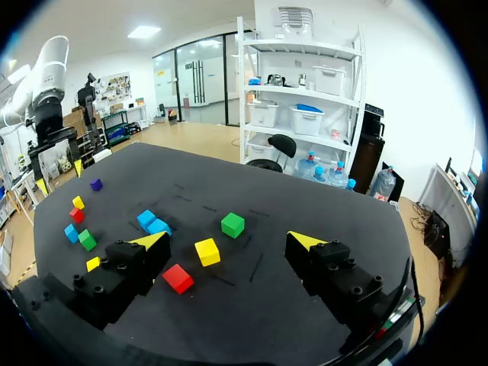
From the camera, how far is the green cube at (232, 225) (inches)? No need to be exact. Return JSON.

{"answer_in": 10}

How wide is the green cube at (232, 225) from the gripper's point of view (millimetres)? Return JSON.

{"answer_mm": 44}

